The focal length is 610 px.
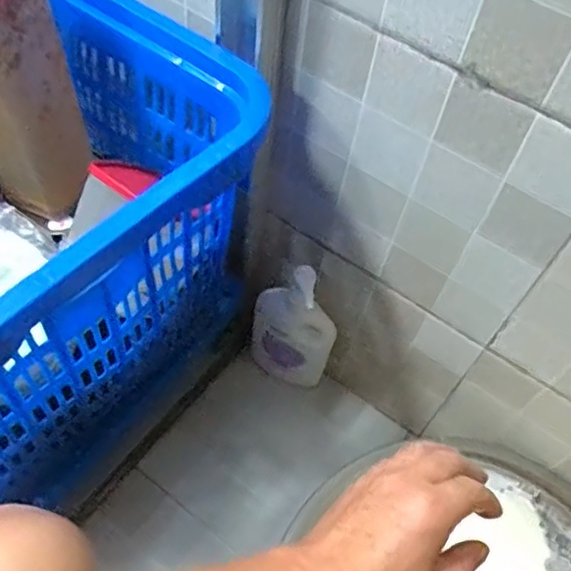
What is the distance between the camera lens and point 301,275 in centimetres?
79.9

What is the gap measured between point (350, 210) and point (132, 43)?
11.50 inches

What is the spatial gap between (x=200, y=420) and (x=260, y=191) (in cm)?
35.5

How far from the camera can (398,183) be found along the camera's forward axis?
620 millimetres

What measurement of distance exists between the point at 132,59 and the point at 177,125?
82 millimetres

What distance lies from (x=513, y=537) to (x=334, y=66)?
0.575m

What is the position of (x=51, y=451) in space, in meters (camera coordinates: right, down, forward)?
(-0.246, 0.175, 0.643)

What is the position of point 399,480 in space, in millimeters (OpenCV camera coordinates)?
(73, 124, 390)

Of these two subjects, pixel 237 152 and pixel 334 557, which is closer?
pixel 334 557

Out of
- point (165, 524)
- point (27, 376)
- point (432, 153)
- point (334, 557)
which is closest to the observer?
point (334, 557)

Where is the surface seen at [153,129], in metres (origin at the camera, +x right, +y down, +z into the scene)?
(-0.150, -0.177, 0.693)

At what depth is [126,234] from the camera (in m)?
0.463

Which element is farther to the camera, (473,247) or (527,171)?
(473,247)

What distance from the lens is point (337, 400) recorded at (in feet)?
3.085

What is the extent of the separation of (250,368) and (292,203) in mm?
301

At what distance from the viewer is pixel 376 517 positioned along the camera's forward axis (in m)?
0.371

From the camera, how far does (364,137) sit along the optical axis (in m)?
0.609

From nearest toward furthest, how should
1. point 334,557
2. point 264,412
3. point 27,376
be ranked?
point 334,557, point 27,376, point 264,412

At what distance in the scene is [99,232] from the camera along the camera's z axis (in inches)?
17.61

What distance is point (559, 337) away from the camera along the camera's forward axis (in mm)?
626

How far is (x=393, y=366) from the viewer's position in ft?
2.806

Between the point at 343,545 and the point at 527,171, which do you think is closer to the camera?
the point at 343,545

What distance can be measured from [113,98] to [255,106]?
0.243 meters
